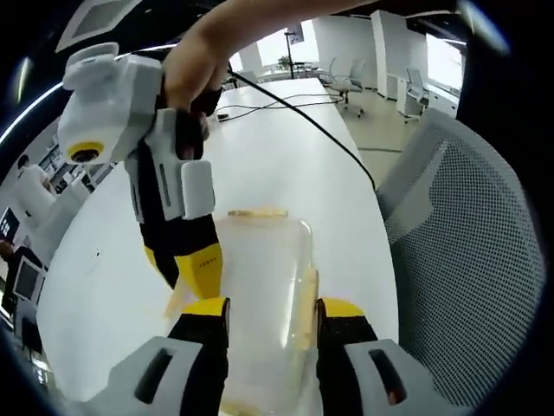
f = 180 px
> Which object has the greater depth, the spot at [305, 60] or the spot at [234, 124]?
the spot at [305, 60]
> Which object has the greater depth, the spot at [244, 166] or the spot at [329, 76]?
the spot at [329, 76]
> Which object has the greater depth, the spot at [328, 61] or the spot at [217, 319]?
the spot at [328, 61]
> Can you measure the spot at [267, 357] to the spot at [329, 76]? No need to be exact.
3610 millimetres
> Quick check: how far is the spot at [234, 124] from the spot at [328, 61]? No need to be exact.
4729 millimetres
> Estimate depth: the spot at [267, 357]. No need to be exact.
143 millimetres
